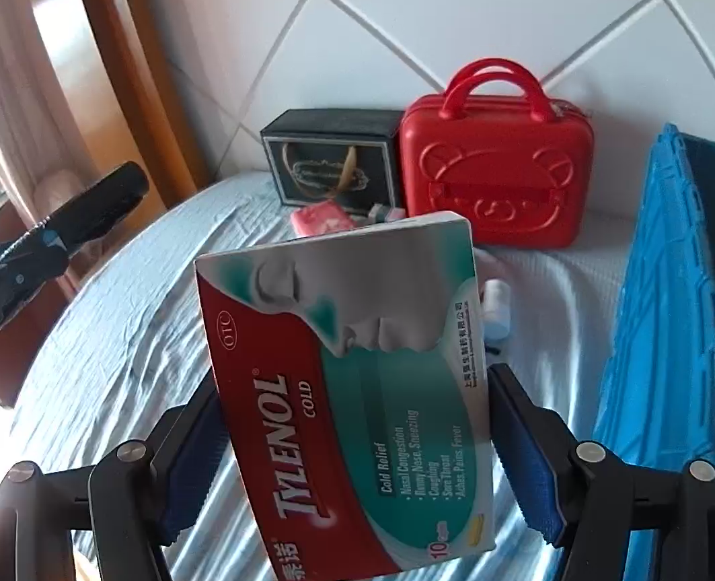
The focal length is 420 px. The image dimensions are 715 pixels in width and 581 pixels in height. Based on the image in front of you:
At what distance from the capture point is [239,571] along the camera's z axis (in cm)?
39.4

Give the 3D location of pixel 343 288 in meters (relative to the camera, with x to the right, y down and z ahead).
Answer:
(-0.003, 0.000, 0.098)

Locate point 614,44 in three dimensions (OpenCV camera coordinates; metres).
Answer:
(0.417, -0.390, 0.495)

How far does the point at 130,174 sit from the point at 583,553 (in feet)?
0.964

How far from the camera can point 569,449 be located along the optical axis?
2.99 inches

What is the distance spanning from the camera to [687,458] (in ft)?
0.479

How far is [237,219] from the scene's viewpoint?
886 millimetres

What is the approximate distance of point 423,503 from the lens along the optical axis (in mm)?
105

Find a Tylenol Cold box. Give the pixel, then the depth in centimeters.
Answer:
(352, 389), 10.1 centimeters

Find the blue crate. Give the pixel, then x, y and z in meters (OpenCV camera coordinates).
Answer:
(652,335), at (0.214, 0.037, 0.249)

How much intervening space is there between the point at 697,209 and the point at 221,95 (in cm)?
100.2

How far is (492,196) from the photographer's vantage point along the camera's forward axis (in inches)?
24.15

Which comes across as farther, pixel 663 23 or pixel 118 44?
pixel 118 44

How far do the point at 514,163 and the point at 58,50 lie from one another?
121.0cm

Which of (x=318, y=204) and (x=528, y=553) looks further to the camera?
(x=318, y=204)

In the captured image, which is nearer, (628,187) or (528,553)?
(528,553)

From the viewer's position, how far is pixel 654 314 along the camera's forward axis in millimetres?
258

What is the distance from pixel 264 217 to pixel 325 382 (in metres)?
0.818

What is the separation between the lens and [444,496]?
105 mm
